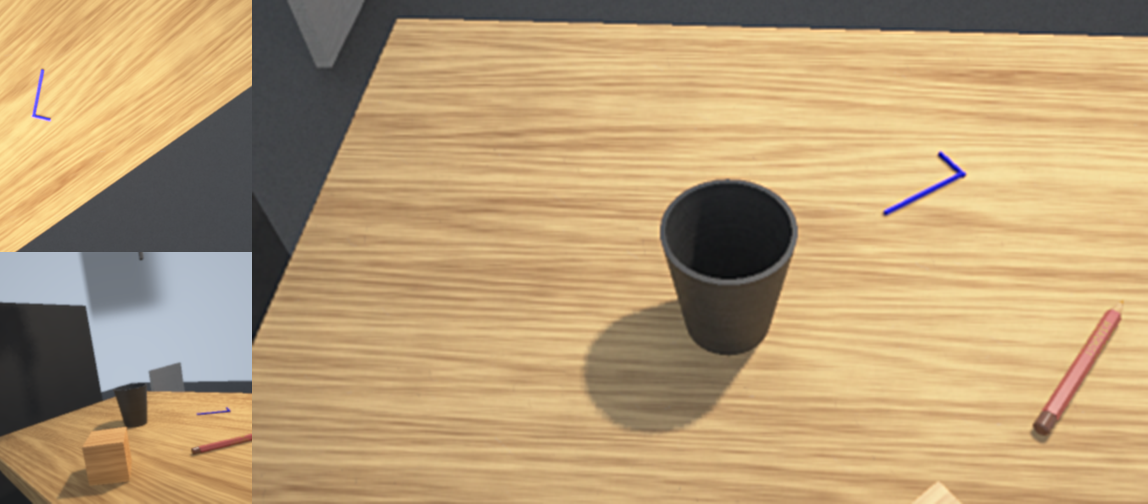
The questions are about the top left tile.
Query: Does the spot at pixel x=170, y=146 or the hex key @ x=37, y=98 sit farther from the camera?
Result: The spot at pixel x=170, y=146
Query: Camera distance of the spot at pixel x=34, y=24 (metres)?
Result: 0.453 metres
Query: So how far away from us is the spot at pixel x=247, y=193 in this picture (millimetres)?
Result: 1596 millimetres
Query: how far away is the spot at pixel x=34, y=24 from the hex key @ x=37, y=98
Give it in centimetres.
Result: 9.5 centimetres
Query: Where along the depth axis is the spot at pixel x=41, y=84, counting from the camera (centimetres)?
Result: 48.2 centimetres
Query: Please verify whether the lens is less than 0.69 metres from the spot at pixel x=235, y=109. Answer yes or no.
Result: No
